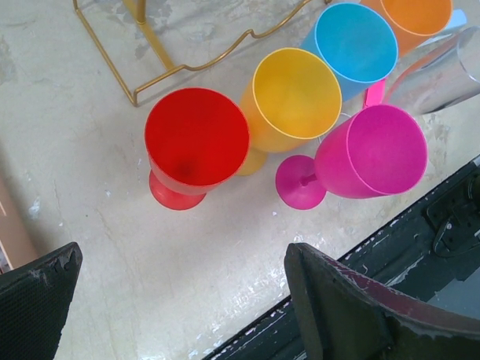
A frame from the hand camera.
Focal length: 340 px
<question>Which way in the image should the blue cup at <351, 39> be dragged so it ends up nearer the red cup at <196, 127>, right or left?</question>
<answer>Left</answer>
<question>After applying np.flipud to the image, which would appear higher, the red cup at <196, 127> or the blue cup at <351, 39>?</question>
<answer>The red cup</answer>
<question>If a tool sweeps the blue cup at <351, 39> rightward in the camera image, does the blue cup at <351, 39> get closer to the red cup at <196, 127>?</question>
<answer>No</answer>
